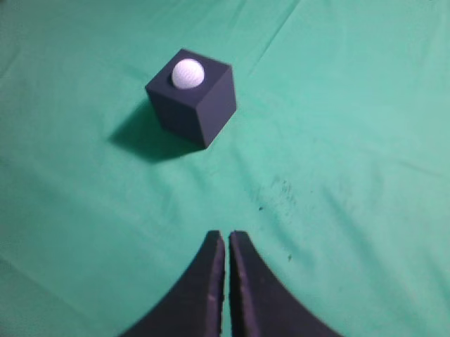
Q1. The cube near [194, 94] width? No need to be exact. Tell me briefly.
A1. Just about 116 mm.

Q2. What's the camera depth reading for the cube near [194, 94]? No need to be exact. Tell me briefly.
A2. It's roughly 416 mm from the lens.

Q3. I'm curious how wide the ball near [188, 74] is. No need to be exact. Tell me briefly.
A3. It measures about 39 mm.

Q4. What distance is the ball near [188, 74] from the camera at? No need to be exact. Tell me briefly.
A4. The camera is 416 mm from the ball near [188, 74].

